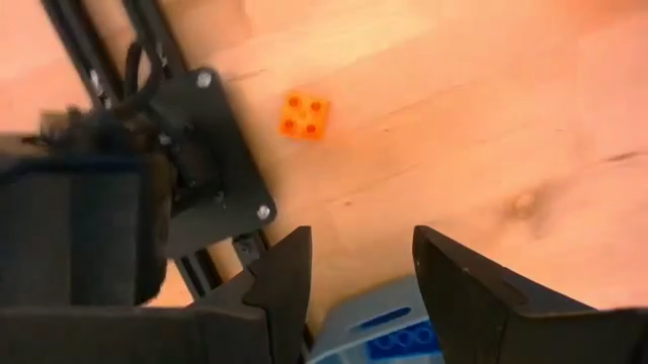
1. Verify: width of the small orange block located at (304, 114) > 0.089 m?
No
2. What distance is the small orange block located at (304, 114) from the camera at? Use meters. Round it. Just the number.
0.25
